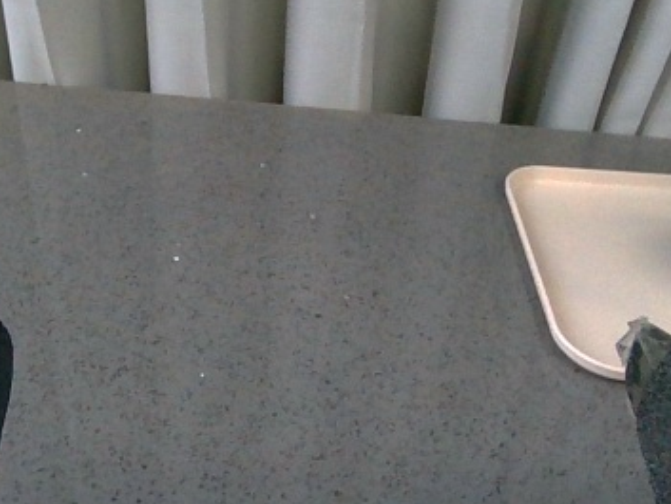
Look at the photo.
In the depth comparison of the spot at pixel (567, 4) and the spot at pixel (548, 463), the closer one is the spot at pixel (548, 463).
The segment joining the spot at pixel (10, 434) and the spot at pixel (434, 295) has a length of 262 mm.
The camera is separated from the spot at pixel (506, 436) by 406 mm.
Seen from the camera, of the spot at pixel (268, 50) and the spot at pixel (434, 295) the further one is the spot at pixel (268, 50).
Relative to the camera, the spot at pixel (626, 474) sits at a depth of 396 mm.
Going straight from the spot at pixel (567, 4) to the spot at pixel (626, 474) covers 415 mm.
